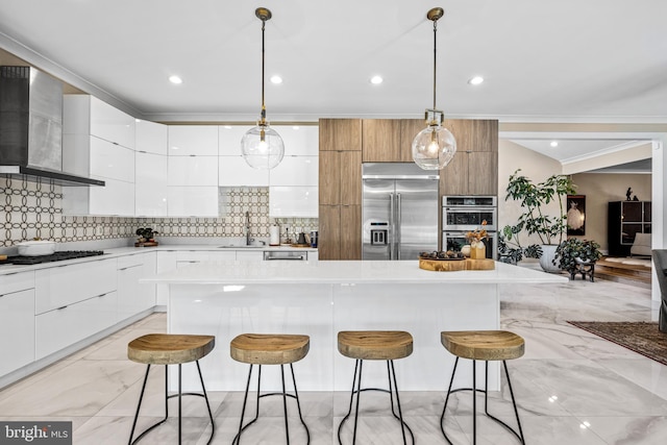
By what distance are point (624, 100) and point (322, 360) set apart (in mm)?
4899

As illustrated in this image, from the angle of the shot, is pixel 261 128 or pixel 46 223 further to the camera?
pixel 46 223

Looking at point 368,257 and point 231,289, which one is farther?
point 368,257

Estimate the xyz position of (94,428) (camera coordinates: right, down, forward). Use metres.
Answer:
(-1.40, 1.21, 2.10)

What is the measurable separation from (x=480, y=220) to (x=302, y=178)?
2420 mm

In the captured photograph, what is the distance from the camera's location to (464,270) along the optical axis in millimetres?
2430

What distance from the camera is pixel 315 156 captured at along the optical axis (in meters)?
4.86

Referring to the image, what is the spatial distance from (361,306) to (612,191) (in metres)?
11.7

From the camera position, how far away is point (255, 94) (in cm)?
426

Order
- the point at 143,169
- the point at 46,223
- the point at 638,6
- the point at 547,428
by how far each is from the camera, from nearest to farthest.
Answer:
1. the point at 547,428
2. the point at 638,6
3. the point at 46,223
4. the point at 143,169

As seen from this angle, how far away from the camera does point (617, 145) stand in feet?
24.9

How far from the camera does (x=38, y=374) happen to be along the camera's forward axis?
2.82m

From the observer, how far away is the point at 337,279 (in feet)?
6.86

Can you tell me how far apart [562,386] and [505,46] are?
279 cm

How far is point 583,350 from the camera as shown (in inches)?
132

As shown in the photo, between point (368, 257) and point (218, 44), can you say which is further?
point (368, 257)

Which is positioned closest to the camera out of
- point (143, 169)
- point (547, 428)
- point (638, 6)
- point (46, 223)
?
point (547, 428)

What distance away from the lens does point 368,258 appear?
14.9 feet

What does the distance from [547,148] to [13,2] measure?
9.99 metres

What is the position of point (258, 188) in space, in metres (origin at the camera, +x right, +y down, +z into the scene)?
(-1.09, -0.50, 5.25)

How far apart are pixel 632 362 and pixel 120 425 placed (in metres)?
3.97

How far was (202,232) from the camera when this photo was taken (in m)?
5.23

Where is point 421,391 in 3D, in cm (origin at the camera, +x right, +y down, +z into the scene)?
(62, 118, 251)
